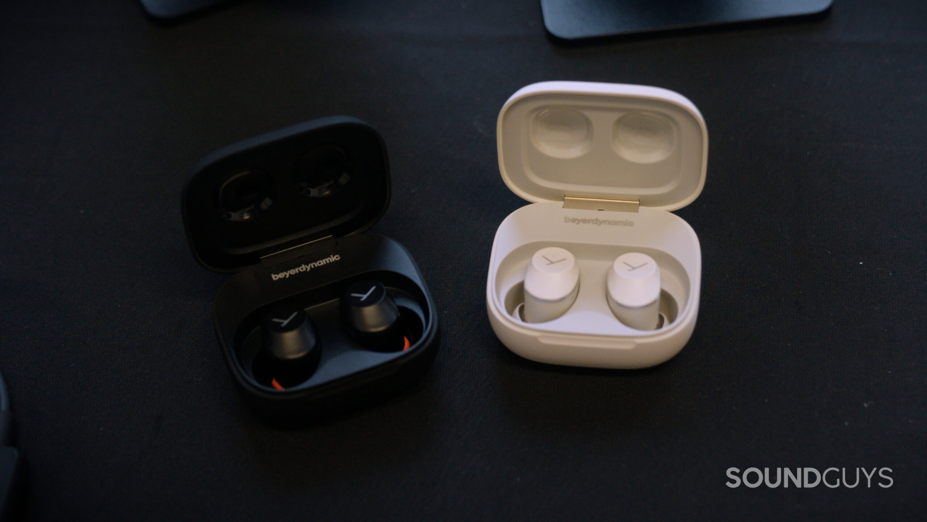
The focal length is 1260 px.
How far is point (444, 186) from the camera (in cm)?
44.9
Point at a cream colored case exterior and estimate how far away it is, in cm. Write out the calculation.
Pixel: (598, 215)
Edge pixels: (590, 366), (606, 85)
Span in the image = √((606 - 590)² + (366 - 85)²) = 281 px
Actual span ≈ 8.8 cm
Distance from the camera = focal length · actual span / span in the image = 1260 · 8.8 / 281 = 39.5 cm
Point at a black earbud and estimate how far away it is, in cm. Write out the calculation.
Pixel: (290, 344)
Edge pixels: (285, 305), (295, 384)
Span in the image = √((295 - 285)² + (384 - 305)²) = 80 px
Actual span ≈ 2.3 cm
Distance from the camera = focal length · actual span / span in the image = 1260 · 2.3 / 80 = 36.2 cm
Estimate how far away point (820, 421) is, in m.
0.375
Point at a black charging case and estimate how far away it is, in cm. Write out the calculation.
Pixel: (307, 261)
Edge pixels: (271, 133), (346, 409)
Span in the image = √((346 - 271)² + (409 - 133)²) = 286 px
Actual span ≈ 8.7 cm
Distance from the camera = focal length · actual span / span in the image = 1260 · 8.7 / 286 = 38.3 cm
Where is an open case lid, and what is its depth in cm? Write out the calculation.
Pixel: (602, 143)
Edge pixels: (496, 136), (707, 152)
Span in the image = √((707 - 496)² + (152 - 136)²) = 212 px
Actual span ≈ 6.6 cm
Distance from the camera = focal length · actual span / span in the image = 1260 · 6.6 / 212 = 39.2 cm
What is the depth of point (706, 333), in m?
0.397
